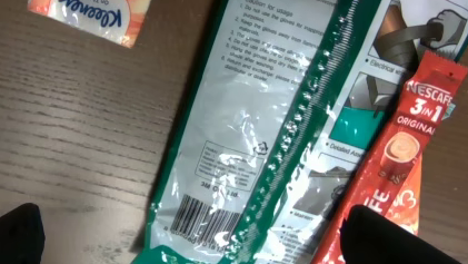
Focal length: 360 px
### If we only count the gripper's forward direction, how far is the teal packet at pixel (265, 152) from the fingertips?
9.7 cm

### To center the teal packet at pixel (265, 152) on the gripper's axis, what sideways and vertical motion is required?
4.3 cm right, 4.4 cm down

